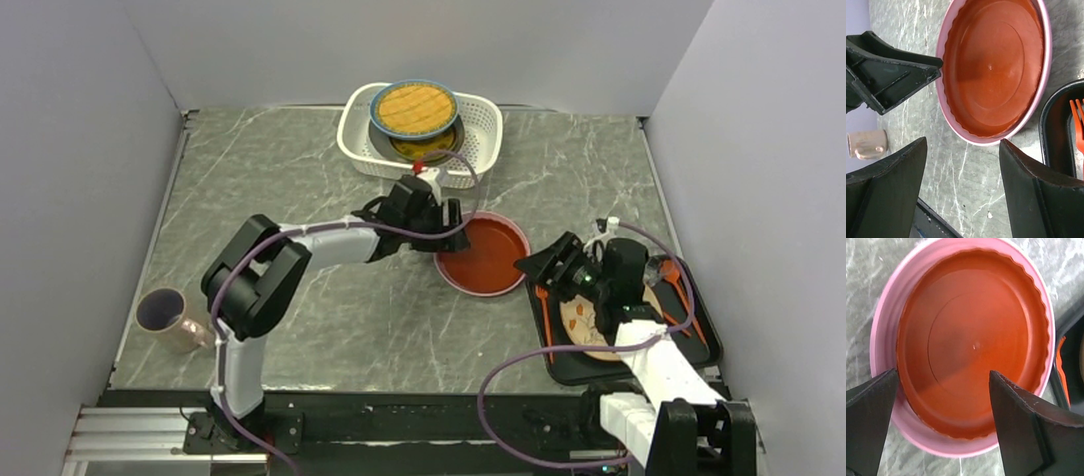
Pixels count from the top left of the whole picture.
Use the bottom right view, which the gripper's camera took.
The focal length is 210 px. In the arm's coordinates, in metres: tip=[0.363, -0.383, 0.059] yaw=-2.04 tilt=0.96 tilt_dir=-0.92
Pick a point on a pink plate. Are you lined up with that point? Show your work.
Pink plate: pixel (885, 327)
Spot straight below the gripper: (922, 367)
Gap right in the image ~ -0.035 m
Gap up in the image ~ 0.033 m
Image right, in the arm's axes = (cos(yaw), sin(yaw)) = (cos(-2.04), sin(-2.04)) = (-0.452, -0.892)
Image up, in the arm's axes = (-sin(yaw), cos(yaw)) = (0.892, -0.452)
Move = gap right * image right + gap up * image up = -0.035 * (-0.452, -0.892) + 0.033 * (0.892, -0.452) = (0.045, 0.016) m
Goal = tip + move = (0.363, -0.383) + (0.045, 0.016) = (0.408, -0.367) m
Distance to move = sqrt(0.045**2 + 0.016**2) = 0.048 m
Lined up (within 0.02 m)? 0.048 >= 0.02, so no
